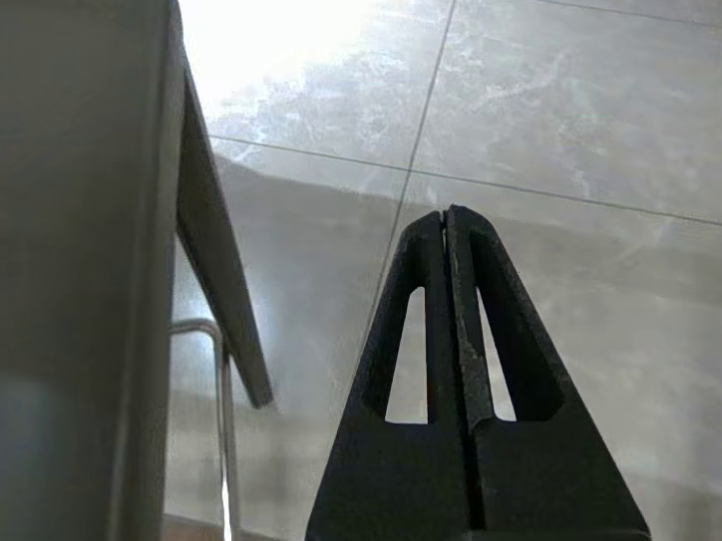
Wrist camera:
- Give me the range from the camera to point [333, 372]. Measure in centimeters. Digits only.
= 82.2
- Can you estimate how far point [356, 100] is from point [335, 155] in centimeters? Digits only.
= 15.1
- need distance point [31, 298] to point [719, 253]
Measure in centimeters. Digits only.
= 98.3
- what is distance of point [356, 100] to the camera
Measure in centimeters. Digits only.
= 115.3
